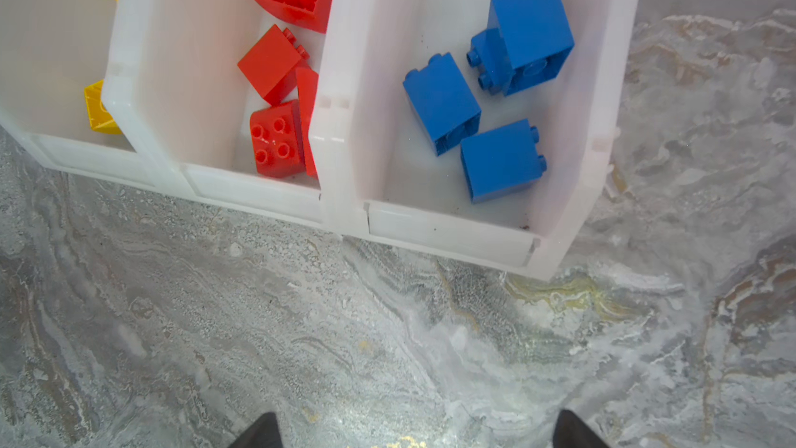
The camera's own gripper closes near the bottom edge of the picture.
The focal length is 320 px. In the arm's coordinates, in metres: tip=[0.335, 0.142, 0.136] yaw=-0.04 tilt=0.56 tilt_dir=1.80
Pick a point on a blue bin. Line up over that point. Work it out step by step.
Blue bin: pixel (448, 231)
Where the gripper would land: (441, 341)
Error right in the picture: about 0.008 m
Error up in the picture: about 0.064 m
Picture right, in the arm's axes = (cos(yaw), sin(yaw)) = (cos(-0.04), sin(-0.04)) = (0.999, -0.040)
Picture up, in the arm's axes = (-sin(yaw), cos(yaw)) = (0.040, 0.999)
Move = error right * picture right + error up * picture up = 0.008 * (0.999, -0.040) + 0.064 * (0.040, 0.999) = (0.011, 0.064) m
Goal = tip + move = (0.335, 0.142) + (0.011, 0.064) = (0.346, 0.206) m
Length of the move = sqrt(0.011^2 + 0.064^2) = 0.065 m
Lined up already (within 0.02 m)? 0.065 >= 0.02, so no
